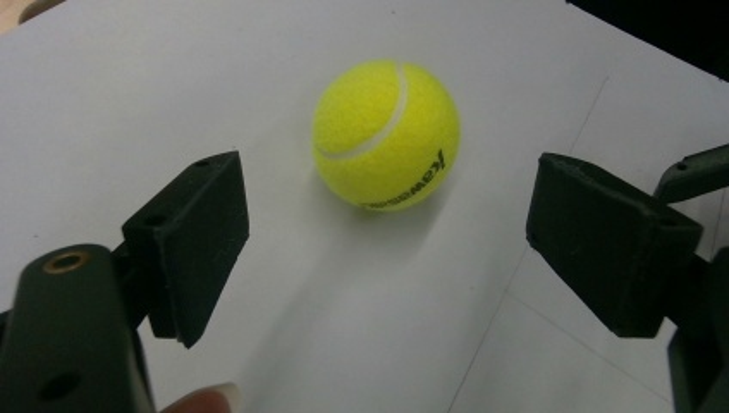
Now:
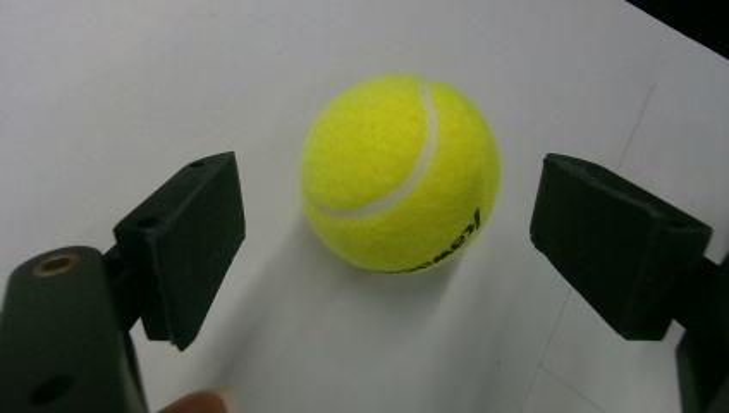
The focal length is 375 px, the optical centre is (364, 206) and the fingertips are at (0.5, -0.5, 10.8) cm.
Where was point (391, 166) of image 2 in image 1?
[375, 116]
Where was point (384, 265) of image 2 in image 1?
[374, 195]
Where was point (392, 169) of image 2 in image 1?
[376, 118]
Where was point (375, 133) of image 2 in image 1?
[364, 95]
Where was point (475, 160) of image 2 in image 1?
[436, 113]
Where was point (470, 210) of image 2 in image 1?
[434, 149]
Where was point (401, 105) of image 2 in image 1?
[382, 76]
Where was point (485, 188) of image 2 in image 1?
[446, 134]
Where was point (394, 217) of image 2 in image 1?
[378, 153]
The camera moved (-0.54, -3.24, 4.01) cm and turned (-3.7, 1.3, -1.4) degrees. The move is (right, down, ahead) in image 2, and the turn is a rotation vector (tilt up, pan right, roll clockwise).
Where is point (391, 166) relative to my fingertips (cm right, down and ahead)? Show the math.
In image 1: (375, 116)
Lens distortion: small
Without the rotation = (375, 116) rotated by (3.7, -1.3, 1.4) degrees = (369, 90)
Disparity in y = 90 - 166 = -76 px
Pixels from centre = 90 - 206 = -116 px
Depth = (focal length * move down - pixels from centre * move ahead) / disparity = (375 * (-3.24) - (-116) * 4.01) / (-76) = (-1215 - (-465.16)) / (-76) = -749.84 / (-76) = 9.9 cm
Right of the camera = (x - centre x) * depth / focal length = (391 - 364) * 9.9 / 375 = 0.7 cm
Down from the camera = (y - centre y) * depth / focal length = (166 - 206) * 9.9 / 375 = -1.1 cm
Offset = (right, down, depth) - fingertips = (0.7, -1.1, 9.9) - (0.5, -0.5, 10.8) = (0.2, -0.6, -0.9) cm
Between the fingers? yes
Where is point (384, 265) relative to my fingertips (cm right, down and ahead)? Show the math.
In image 1: (374, 195)
Lens distortion: small
Without the rotation = (374, 195) rotated by (3.7, -1.3, 1.4) degrees = (366, 171)
Disparity in y = 171 - 265 = -94 px
Pixels from centre = 171 - 206 = -35 px
Depth = (focal length * move down - pixels from centre * move ahead) / disparity = (375 * (-3.24) - (-35) * 4.01) / (-94) = (-1215 - (-140.35)) / (-94) = -1074.65 / (-94) = 11.4 cm
Right of the camera = (x - centre x) * depth / focal length = (384 - 364) * 11.4 / 375 = 0.6 cm
Down from the camera = (y - centre y) * depth / focal length = (265 - 206) * 11.4 / 375 = 1.8 cm
Offset = (right, down, depth) - fingertips = (0.6, 1.8, 11.4) - (0.5, -0.5, 10.8) = (0.1, 2.3, 0.6) cm
Between the fingers? no
